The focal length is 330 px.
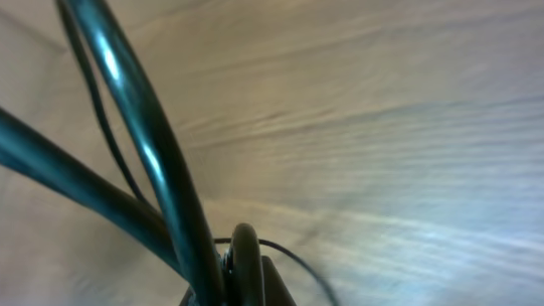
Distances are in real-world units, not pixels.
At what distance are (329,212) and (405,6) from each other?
256mm

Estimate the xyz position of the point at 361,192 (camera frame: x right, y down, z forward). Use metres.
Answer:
(0.092, 0.041, 0.344)

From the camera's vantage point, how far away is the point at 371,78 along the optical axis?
1.253 feet

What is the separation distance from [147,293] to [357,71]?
1.348ft

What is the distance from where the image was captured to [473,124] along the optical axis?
1.027 ft

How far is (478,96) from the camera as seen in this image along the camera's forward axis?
0.318 m

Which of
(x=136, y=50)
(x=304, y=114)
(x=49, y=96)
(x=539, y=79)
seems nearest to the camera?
(x=539, y=79)

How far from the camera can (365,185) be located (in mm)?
344

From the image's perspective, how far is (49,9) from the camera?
2.490 ft

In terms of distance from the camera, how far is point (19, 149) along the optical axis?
0.062 metres

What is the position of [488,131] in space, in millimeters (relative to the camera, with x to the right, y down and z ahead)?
(193, -19, 305)

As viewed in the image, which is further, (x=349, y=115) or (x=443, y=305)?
(x=349, y=115)

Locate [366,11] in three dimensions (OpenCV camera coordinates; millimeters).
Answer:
(118, -177, 415)

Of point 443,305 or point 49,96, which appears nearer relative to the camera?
point 443,305

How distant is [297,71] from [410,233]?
0.801ft

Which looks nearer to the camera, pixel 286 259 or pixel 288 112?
pixel 286 259

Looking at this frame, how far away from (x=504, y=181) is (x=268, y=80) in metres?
0.295

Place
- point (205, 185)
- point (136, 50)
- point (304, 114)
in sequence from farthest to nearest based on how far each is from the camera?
point (136, 50) → point (205, 185) → point (304, 114)

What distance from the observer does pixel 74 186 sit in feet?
0.219

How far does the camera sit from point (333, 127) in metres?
0.386

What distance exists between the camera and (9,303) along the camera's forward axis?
643mm

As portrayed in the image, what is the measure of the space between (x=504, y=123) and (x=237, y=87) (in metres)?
0.328

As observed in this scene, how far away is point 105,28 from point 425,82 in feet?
1.154
